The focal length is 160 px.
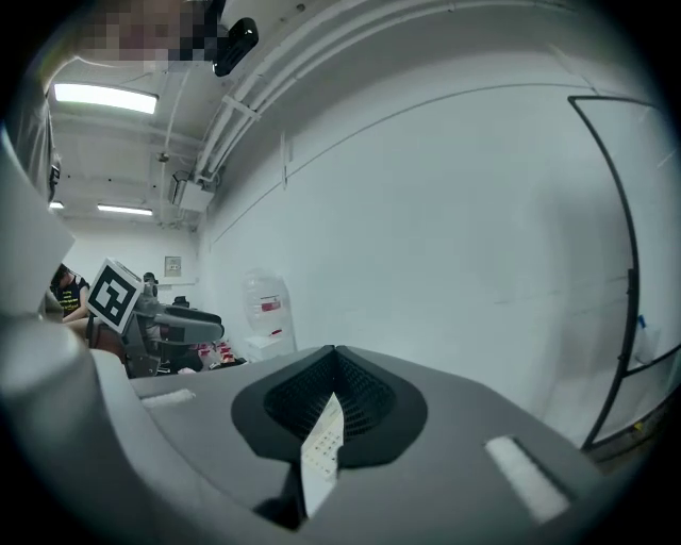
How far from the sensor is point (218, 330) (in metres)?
0.186

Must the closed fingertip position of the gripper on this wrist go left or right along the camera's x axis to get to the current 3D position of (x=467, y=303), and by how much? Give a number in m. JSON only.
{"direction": "right", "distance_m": 0.514}

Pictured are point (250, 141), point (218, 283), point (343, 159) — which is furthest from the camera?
point (218, 283)

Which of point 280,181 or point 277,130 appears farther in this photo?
point 277,130

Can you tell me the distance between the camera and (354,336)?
839 mm

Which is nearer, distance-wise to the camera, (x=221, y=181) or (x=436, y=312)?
(x=436, y=312)

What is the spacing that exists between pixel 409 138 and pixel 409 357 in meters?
1.077

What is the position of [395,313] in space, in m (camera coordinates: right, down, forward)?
(0.255, 0.205, 0.716)

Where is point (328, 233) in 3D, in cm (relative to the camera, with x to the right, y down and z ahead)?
(-7.3, -21.5, 94.5)

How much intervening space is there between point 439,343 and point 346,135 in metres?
1.280

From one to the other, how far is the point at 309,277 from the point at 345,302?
31.2cm

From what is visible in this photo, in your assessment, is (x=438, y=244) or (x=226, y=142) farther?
(x=226, y=142)

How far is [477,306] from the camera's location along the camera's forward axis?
1.692 feet

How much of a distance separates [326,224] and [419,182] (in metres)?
0.561

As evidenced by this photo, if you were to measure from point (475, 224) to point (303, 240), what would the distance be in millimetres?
955

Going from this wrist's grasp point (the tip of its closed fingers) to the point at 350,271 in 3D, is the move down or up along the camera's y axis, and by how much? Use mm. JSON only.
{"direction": "up", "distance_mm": 40}

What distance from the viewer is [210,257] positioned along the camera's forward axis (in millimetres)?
2568

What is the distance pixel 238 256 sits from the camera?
1714mm

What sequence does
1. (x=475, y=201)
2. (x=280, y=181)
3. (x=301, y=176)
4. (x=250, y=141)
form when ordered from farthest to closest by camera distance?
(x=250, y=141) → (x=280, y=181) → (x=301, y=176) → (x=475, y=201)

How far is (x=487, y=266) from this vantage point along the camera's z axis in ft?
1.624

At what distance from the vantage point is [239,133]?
1.121 meters

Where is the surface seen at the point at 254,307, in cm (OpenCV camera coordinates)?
(-59.2, 25.9, 102.1)

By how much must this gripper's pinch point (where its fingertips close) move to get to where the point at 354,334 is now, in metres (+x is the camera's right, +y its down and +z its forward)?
(0.085, 0.302, 0.733)

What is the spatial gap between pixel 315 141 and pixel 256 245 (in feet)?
3.472

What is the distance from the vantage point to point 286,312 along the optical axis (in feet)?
3.794

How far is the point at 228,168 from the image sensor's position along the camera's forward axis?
2139 mm

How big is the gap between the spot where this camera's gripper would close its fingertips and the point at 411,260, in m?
0.659
